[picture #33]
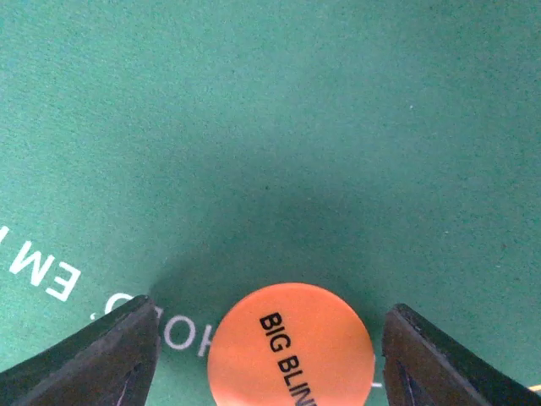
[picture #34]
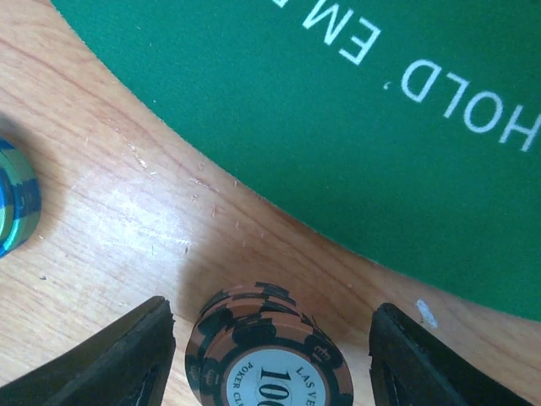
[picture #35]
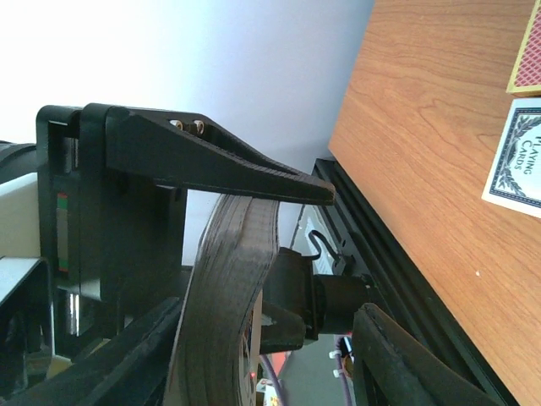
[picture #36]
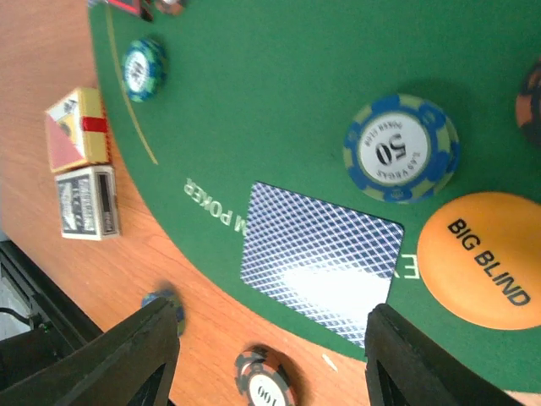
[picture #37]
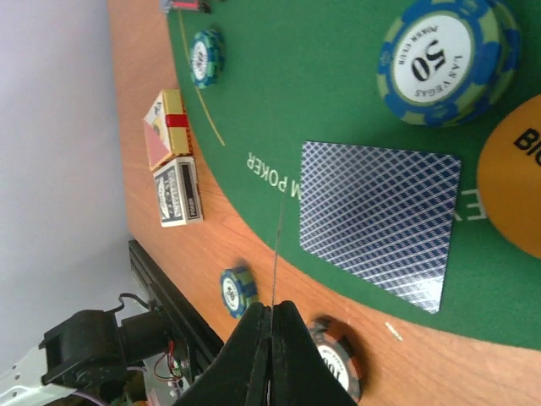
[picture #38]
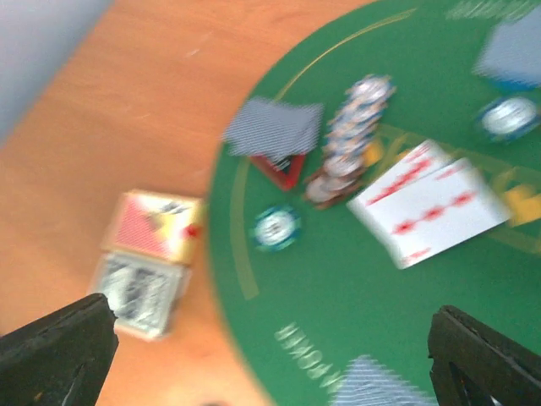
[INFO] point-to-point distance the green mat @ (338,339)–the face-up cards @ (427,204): 13.6 cm
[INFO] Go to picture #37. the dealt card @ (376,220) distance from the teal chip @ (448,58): 7.1 cm
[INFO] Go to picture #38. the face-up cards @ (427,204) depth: 28.3 cm
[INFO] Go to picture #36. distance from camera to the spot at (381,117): 12.6 cm
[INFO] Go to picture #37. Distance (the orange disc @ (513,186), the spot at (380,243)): 5.9 cm
